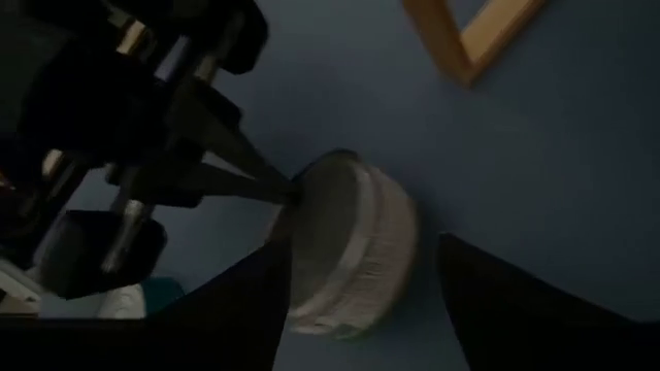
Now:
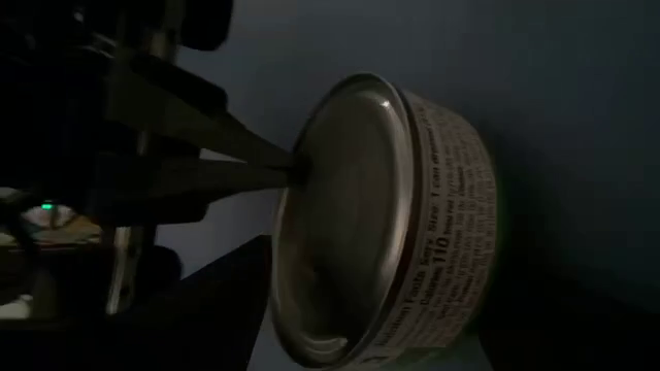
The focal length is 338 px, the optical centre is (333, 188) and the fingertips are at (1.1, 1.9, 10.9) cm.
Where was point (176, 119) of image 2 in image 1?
[215, 138]
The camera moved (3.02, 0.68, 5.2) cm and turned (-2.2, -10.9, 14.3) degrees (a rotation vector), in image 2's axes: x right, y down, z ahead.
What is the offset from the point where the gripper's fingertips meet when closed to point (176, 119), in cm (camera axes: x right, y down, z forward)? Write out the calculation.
In image 1: (215, 138)
Lens distortion: small
With the camera's turn undone = (215, 138) rotated by (2.2, 10.9, -14.3) degrees = (273, 149)
Parallax in x = 273 - 176 = 97 px
Pixels from centre = 273 - 333 = -60 px
Depth = (focal length · move right - pixels from centre · move ahead) / parallax = (338 · 3.02 - (-60) · 5.2) / 97 = (1020.76 - (-312)) / 97 = 1332.76 / 97 = 13.7 cm
Right of the camera = (x - centre x) · depth / focal length = (176 - 333) · 13.7 / 338 = -6.4 cm
Down from the camera = (y - centre y) · depth / focal length = (119 - 188) · 13.7 / 338 = -2.8 cm
Offset = (right, down, depth) - fingertips = (-6.4, -2.8, 13.7) - (1.1, 1.9, 10.9) = (-7.5, -4.7, 2.8) cm
Between the fingers? no
